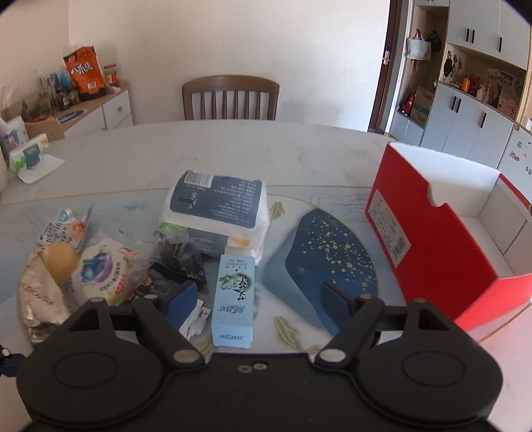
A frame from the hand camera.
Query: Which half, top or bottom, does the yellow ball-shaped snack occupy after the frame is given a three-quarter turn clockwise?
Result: Bottom
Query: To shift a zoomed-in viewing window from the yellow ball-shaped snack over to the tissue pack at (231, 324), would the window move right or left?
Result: Right
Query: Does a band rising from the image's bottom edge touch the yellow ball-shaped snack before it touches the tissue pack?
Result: No
